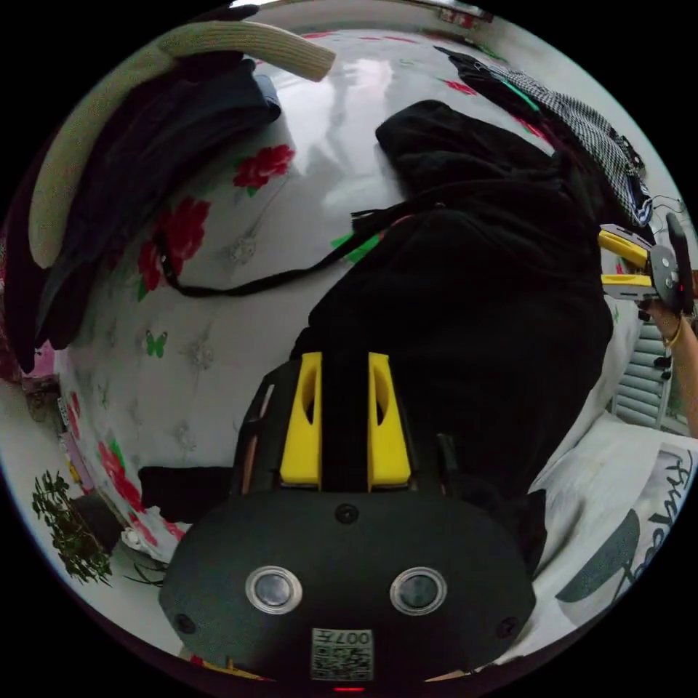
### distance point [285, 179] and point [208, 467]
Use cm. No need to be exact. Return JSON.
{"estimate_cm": 40}

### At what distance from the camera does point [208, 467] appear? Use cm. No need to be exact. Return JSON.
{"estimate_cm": 22}

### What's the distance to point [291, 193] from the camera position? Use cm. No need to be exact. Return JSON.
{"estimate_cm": 19}

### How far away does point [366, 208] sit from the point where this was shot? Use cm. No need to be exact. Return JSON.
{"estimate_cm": 19}

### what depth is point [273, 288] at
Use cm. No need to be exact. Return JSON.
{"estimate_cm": 20}

